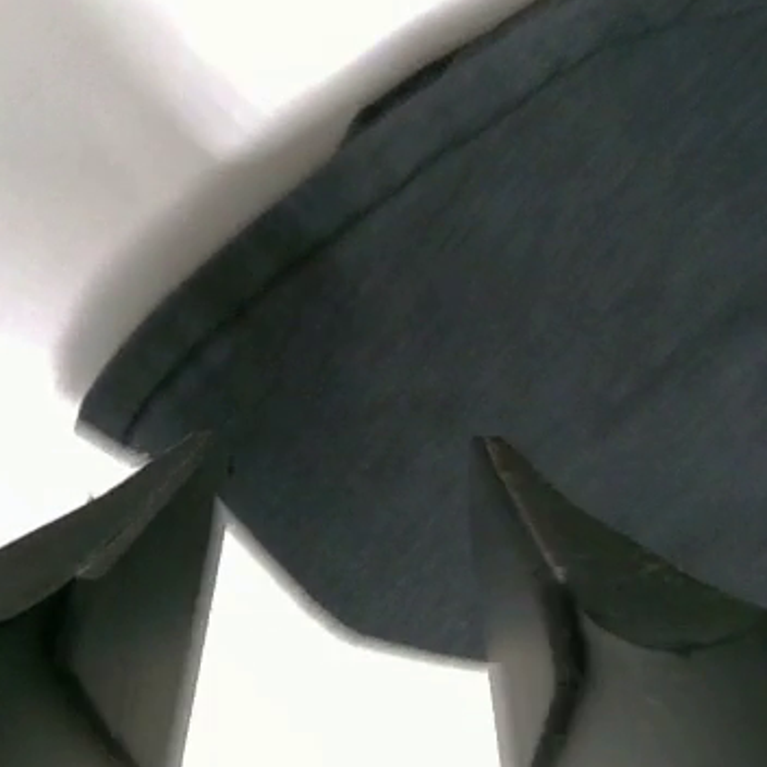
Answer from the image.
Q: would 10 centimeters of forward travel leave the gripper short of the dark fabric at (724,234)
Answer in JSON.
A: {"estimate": false}
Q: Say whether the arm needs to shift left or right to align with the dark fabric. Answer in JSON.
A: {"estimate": "right"}
